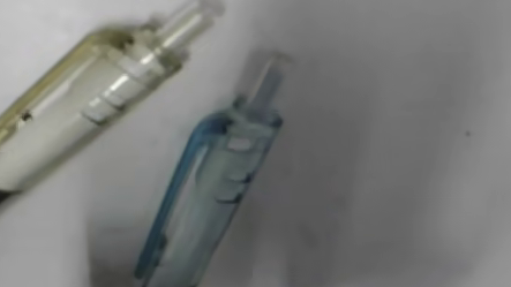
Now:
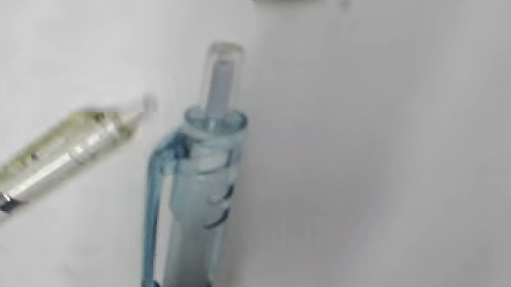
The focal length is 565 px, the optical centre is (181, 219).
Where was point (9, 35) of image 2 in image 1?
out of view
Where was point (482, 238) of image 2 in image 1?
out of view
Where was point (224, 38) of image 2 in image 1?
out of view
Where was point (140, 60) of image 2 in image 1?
out of view
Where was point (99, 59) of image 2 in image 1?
out of view
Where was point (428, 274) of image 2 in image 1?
out of view
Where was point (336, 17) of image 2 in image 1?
out of view
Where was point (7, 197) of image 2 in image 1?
out of view
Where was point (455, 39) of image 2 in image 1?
out of view
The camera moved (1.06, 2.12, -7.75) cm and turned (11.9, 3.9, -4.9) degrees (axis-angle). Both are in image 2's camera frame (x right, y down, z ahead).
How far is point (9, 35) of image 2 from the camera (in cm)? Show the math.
Match in image 1: out of view, so can't triangulate
Estimated depth: about 17.2 cm
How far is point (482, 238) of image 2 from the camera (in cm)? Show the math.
Match in image 1: out of view, so can't triangulate
Estimated depth: about 20.3 cm
